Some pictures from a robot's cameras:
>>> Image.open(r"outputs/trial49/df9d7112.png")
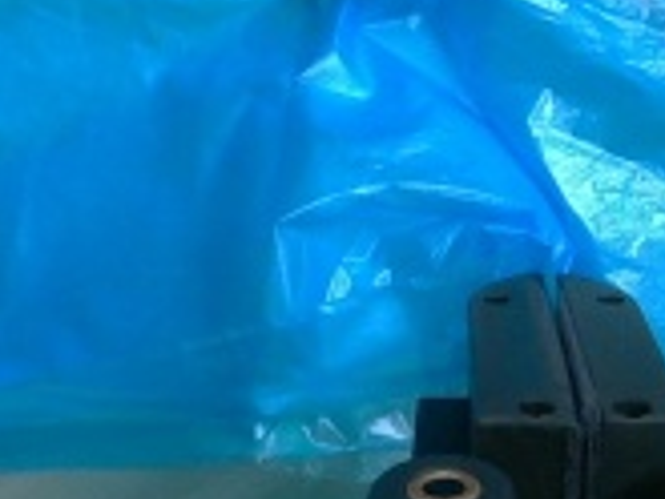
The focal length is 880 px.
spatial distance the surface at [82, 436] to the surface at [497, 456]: 4.6 in
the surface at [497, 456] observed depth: 3.1 in
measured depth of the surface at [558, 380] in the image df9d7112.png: 3.3 in
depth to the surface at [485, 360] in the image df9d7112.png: 3.5 in
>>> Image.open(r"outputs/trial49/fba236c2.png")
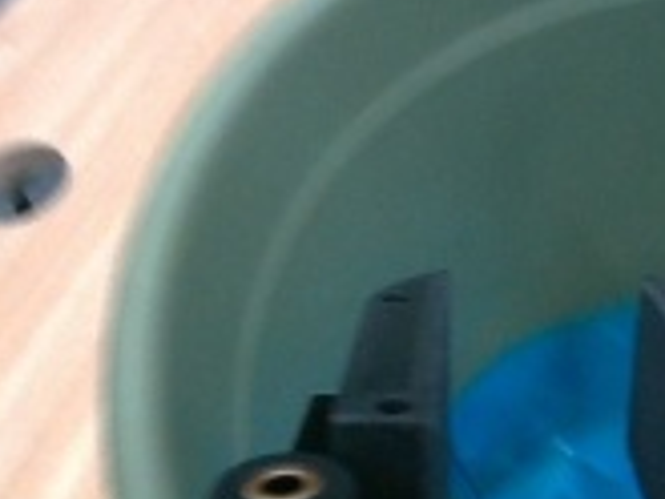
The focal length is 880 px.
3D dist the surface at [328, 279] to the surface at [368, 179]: 0.9 in
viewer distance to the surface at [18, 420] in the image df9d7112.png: 6.9 in
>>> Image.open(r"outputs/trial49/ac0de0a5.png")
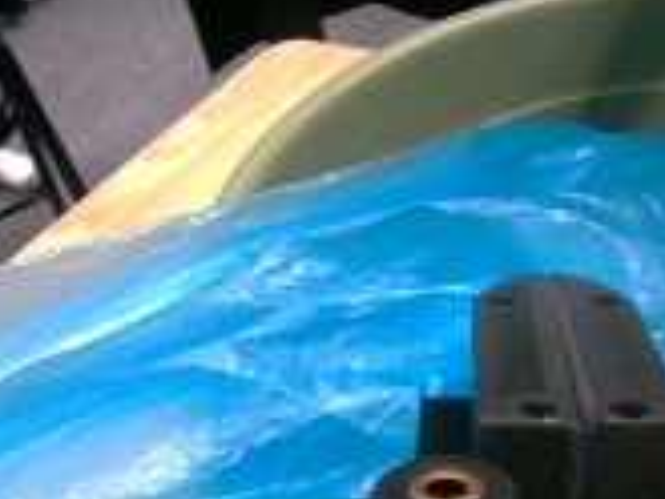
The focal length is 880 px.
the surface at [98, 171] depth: 70.4 in
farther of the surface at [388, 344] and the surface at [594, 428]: the surface at [388, 344]
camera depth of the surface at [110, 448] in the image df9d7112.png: 6.9 in
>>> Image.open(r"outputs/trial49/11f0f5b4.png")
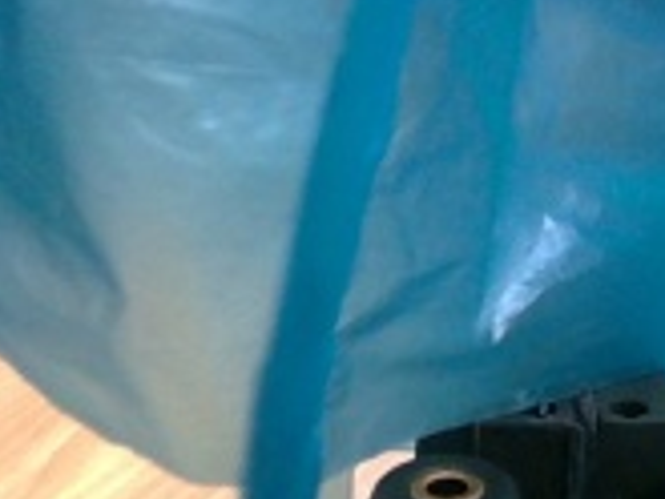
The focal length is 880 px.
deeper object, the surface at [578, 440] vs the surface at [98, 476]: the surface at [98, 476]
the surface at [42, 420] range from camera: 16.0 in
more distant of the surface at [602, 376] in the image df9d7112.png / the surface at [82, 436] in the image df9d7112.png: the surface at [82, 436] in the image df9d7112.png
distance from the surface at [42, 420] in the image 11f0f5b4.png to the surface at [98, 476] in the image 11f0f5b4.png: 1.7 in
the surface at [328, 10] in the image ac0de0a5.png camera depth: 64.7 in
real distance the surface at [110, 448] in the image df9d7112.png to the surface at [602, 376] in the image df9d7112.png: 4.6 in
